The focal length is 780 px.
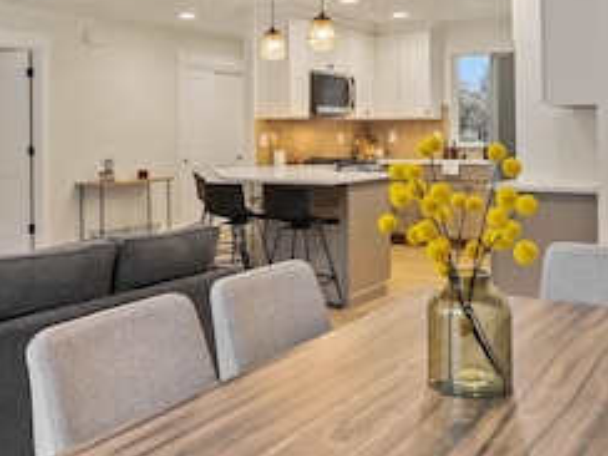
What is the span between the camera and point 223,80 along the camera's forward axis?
29.4 ft

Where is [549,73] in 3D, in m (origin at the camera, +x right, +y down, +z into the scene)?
(1.31, -0.83, 4.11)

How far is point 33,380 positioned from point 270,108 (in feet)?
19.1

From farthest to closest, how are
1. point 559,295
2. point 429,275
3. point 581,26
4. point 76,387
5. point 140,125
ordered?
point 140,125
point 429,275
point 581,26
point 559,295
point 76,387

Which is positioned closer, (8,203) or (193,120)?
(8,203)

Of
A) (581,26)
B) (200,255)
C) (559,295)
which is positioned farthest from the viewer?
(581,26)

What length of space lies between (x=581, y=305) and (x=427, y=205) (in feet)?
3.01

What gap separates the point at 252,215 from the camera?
554 centimetres

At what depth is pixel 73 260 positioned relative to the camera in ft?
8.75

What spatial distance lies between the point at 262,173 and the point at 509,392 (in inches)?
185

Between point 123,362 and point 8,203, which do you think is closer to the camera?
point 123,362

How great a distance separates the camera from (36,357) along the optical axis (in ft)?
4.65

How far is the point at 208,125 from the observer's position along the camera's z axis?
343 inches

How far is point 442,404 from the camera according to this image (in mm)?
1408

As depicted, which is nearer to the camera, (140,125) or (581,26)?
(581,26)

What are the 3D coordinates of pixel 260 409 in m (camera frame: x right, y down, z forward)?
(-0.08, 0.31, 1.39)

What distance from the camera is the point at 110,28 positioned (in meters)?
7.37

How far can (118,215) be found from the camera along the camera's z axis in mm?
7652

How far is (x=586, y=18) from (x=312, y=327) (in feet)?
8.91

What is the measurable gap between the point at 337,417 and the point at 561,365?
0.54 metres

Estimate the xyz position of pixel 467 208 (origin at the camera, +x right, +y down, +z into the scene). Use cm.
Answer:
(31, -4, 150)

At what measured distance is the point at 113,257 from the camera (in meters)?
2.84

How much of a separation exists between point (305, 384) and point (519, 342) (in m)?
0.57
